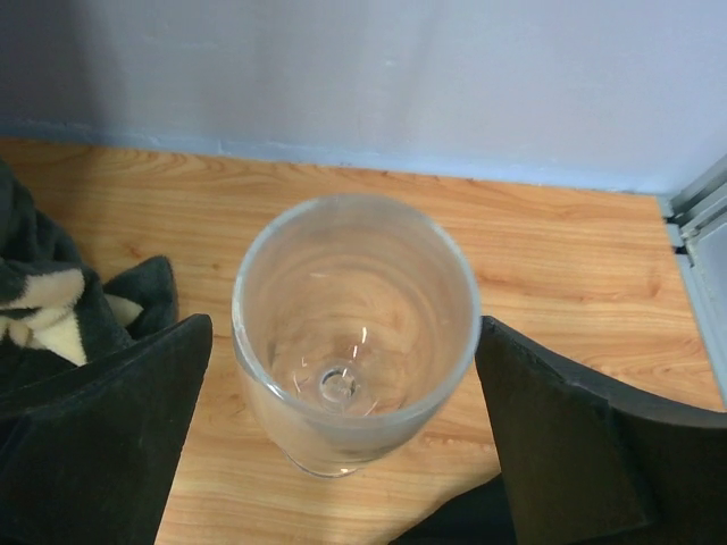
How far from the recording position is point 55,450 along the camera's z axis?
0.243 ft

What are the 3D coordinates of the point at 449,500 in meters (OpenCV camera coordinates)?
(0.050, 0.128, 0.244)

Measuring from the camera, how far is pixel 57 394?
82 mm

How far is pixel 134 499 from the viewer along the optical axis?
0.330ft

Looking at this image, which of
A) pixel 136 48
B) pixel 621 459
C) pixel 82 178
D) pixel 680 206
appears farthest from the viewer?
pixel 680 206

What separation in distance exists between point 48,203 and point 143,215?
67 millimetres

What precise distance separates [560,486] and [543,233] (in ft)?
0.908

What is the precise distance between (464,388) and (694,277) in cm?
22.5

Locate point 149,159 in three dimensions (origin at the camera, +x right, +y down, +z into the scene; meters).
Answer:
(-0.160, -0.083, 0.333)

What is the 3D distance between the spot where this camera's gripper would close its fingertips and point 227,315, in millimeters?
155

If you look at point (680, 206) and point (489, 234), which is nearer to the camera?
point (489, 234)

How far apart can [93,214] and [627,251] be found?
393 mm

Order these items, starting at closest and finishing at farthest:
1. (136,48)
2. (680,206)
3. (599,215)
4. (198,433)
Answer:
(198,433), (136,48), (599,215), (680,206)

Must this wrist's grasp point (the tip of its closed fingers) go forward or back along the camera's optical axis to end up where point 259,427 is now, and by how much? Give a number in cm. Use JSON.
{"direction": "forward", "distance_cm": 10.4}

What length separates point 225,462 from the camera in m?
0.243

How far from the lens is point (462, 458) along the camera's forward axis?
0.838 ft

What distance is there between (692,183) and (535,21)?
0.221m

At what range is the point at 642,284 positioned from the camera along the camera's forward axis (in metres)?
0.323

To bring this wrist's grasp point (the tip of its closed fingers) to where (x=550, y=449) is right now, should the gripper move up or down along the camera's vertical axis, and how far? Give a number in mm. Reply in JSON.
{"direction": "down", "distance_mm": 18}

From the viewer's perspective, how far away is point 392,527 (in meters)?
0.236

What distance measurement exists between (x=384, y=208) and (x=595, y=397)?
65 millimetres

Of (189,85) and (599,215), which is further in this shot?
(599,215)

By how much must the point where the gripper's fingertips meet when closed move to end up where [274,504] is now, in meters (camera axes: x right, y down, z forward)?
(-0.040, 0.107, 0.087)

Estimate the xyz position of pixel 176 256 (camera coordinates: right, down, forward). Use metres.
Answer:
(-0.124, -0.009, 0.298)

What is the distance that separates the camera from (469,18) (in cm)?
24.8

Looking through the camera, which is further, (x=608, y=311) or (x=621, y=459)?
(x=608, y=311)

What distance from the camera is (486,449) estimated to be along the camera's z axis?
259 mm
